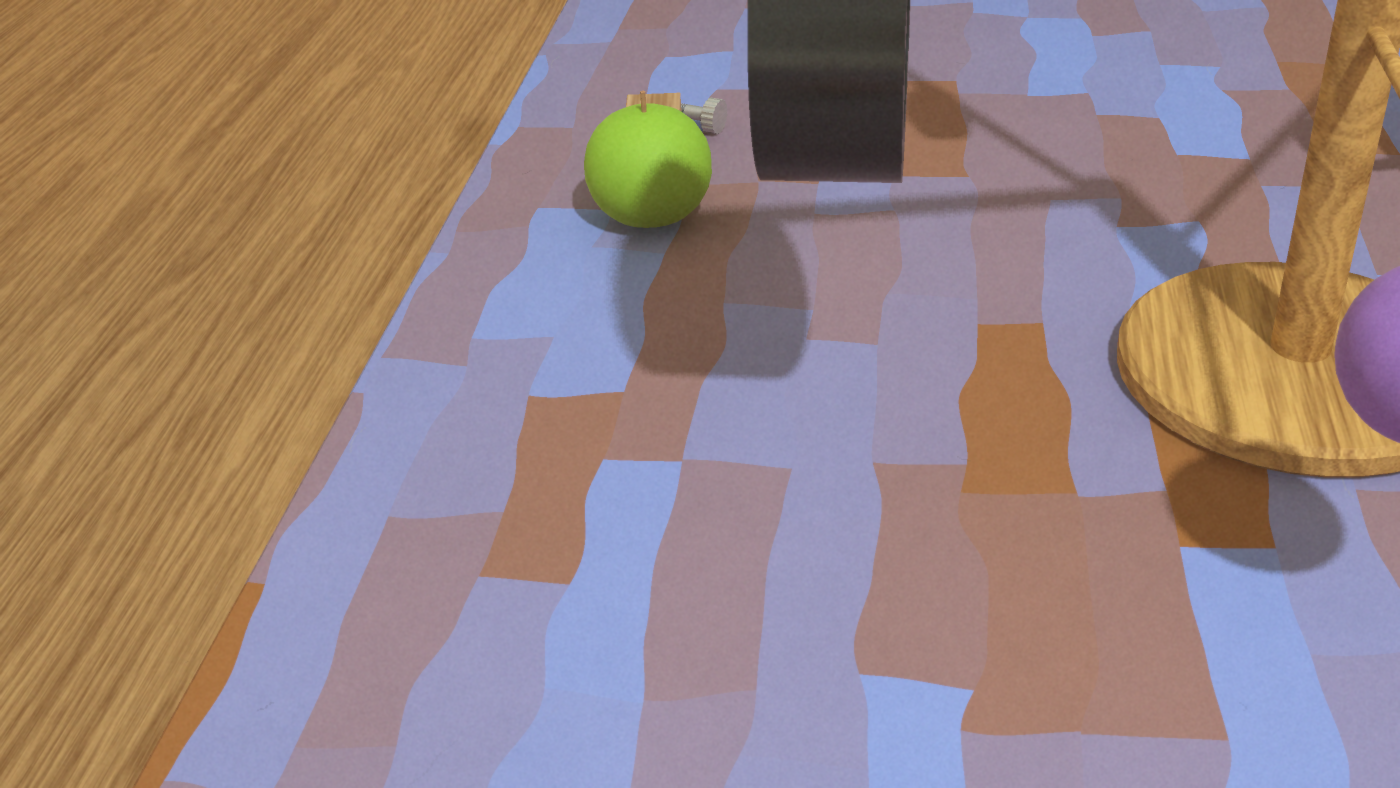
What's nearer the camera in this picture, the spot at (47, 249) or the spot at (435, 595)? the spot at (435, 595)
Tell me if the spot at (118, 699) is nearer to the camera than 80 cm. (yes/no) no
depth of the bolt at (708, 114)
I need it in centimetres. approximately 84.2 cm
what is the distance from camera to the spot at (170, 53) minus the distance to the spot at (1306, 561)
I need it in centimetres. approximately 226.5 cm
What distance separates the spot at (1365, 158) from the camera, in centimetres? approximately 57.2 cm
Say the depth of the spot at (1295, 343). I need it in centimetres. approximately 62.0 cm
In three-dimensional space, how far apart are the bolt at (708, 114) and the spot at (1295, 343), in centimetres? approximately 34.8 cm
